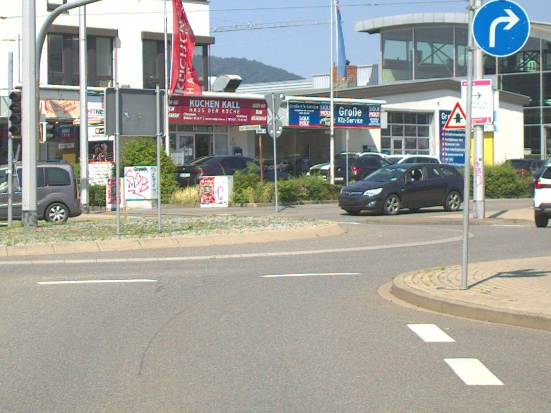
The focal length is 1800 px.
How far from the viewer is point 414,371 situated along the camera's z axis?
13294 millimetres

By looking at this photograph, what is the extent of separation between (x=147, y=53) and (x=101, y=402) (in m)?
61.9

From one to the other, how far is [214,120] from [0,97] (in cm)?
1527

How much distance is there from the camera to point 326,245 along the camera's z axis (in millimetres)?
30663

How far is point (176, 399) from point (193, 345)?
3.47 meters

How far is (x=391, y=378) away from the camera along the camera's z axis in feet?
42.6

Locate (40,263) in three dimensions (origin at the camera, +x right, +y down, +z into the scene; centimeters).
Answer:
(-349, 85, 2669)

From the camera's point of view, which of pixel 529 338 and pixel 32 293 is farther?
pixel 32 293

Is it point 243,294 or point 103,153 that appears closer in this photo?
point 243,294

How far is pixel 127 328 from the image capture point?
54.7 ft

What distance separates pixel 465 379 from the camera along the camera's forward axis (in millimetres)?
12912

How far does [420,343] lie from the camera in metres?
15.4

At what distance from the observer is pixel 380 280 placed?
22848 millimetres

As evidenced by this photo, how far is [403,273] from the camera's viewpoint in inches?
955

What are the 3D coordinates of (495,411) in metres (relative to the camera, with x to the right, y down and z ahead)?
(1.35, 1.25, 11.18)

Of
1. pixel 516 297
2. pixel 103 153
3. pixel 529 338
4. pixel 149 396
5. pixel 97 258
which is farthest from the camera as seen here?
pixel 103 153

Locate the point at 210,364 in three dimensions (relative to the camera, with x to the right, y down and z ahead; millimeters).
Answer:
(-498, 1200, 13823)

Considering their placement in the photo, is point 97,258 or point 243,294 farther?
point 97,258

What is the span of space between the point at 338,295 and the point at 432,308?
1996mm

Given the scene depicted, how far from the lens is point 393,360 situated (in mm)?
14151

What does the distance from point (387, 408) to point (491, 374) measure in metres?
2.04

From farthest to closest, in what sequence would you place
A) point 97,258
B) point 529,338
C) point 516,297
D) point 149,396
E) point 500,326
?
point 97,258 > point 516,297 > point 500,326 > point 529,338 > point 149,396

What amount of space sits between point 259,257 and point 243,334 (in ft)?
39.0
